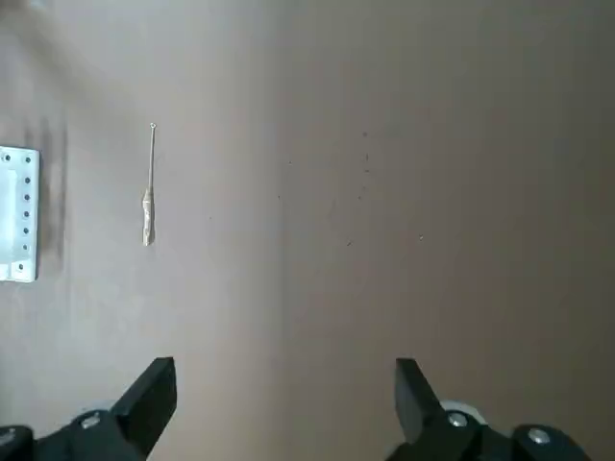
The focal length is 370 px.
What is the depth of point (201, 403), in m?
0.63
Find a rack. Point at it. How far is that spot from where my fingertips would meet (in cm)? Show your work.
Where the fingertips would meet: pixel (288, 362), depth ≈ 15.6 cm
Rack: pixel (17, 216), depth ≈ 60.0 cm
Forward = object depth - fingertip depth = 60.0 - 15.6 = 44.4 cm
Right of the fingertips ≈ -46.5 cm
Down from the fingertips ≈ -8.0 cm
Straight-line distance = sqrt(forward^2 + right^2 + down^2) = sqrt(44.4^2 + (-46.5)^2 + (-8.0)^2) = 64.8 cm
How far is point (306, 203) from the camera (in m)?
0.58
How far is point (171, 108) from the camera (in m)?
0.58
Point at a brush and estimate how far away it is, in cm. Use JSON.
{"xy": [149, 197], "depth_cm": 59.8}
